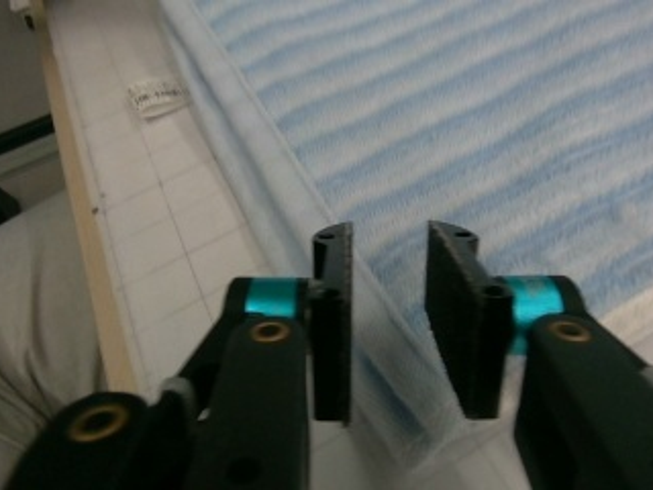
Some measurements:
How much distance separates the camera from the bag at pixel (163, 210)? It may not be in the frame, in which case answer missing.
missing
What is the range offset of the spot at pixel (554, 243) behind the spot at pixel (341, 452)?
2 centimetres behind.
Tell me how far into the scene the towel at pixel (525, 101) sits, measured from the camera. It may not be in the frame, in which case answer missing.
The towel at pixel (525, 101) sits about 17 centimetres away.
Report the point-to-point distance between the spot at pixel (70, 33) and the spot at pixel (268, 321).
I get 27 centimetres.
